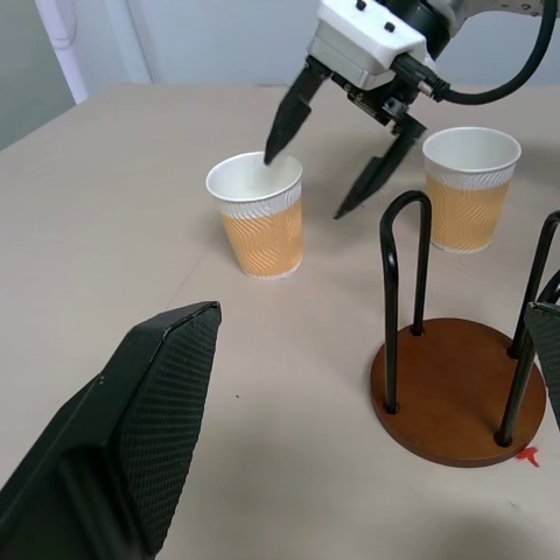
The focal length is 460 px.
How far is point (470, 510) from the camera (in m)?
0.237
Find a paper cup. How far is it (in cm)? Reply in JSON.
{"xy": [268, 224], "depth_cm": 35.7}
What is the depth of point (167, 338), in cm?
7.6
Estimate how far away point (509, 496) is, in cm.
24.0
